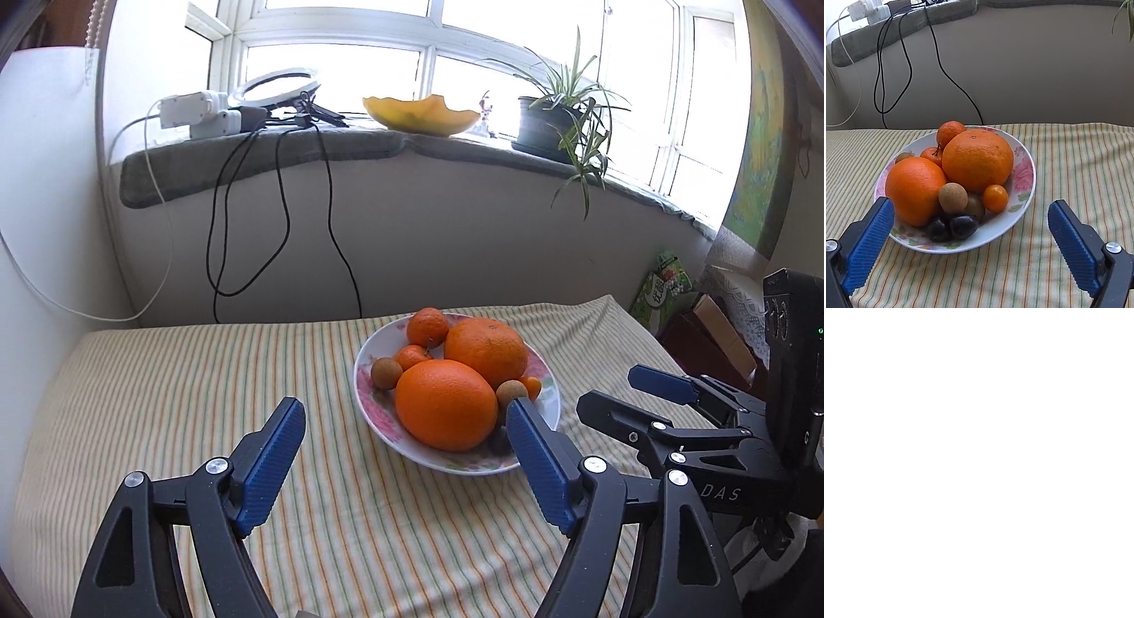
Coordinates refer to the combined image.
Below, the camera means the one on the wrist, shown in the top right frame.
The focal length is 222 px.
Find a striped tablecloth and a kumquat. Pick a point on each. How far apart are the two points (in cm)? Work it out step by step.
Striped tablecloth: pixel (1112, 184), depth ≈ 21.0 cm
Kumquat: pixel (995, 199), depth ≈ 19.2 cm
Difference across the image ≈ 13.9 cm
Depth difference = 21.0 − 19.2 = 1.8 cm
Straight-line distance = √(difference across the image² + depth difference²) = √(13.9² + 1.8²) = 14.0 cm
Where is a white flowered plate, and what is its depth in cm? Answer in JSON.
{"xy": [1022, 152], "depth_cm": 24.0}
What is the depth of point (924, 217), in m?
0.188
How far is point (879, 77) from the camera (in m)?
0.498
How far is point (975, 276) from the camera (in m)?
0.170
